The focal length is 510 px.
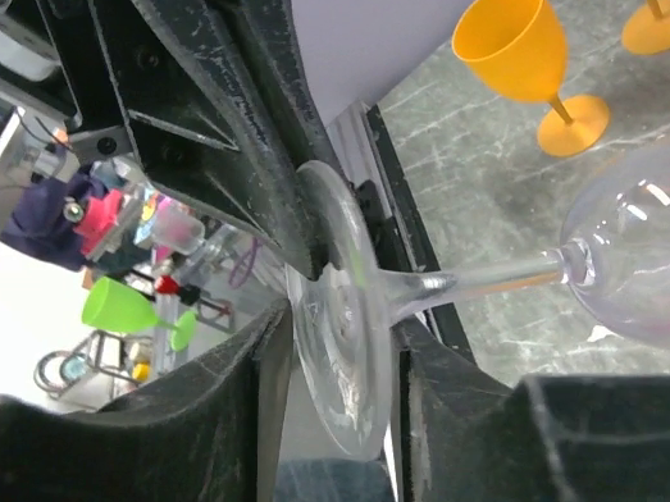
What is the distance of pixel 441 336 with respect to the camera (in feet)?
1.742

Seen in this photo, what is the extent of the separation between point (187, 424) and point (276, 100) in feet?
0.285

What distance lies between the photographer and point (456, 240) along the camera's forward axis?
0.558m

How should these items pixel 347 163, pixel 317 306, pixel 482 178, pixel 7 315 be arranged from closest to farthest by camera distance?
pixel 317 306 → pixel 482 178 → pixel 347 163 → pixel 7 315

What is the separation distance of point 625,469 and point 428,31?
81.1cm

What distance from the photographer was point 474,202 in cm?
56.2

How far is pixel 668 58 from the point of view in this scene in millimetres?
463

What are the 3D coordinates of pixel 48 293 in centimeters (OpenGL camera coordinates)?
(-139.4, -20.8, -250.1)

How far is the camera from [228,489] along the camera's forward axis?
83 millimetres

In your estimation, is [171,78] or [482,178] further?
[482,178]

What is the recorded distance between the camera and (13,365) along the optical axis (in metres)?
2.329

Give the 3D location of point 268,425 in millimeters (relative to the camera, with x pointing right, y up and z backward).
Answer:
(-15, -40, -116)

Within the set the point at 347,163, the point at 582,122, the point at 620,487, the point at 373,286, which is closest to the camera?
the point at 620,487

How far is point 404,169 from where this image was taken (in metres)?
0.677

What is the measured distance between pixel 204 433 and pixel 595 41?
610 millimetres

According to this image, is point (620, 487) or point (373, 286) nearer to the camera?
point (620, 487)

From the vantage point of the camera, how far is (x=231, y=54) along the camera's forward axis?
0.400 ft

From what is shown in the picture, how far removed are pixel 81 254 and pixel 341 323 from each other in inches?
59.42

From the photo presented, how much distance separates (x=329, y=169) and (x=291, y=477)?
0.548m

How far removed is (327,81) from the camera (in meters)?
0.792

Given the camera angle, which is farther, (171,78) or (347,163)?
(347,163)

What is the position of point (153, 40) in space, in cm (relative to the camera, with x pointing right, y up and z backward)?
(-5.1, 6.0, -14.4)

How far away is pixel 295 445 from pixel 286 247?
20.88 inches
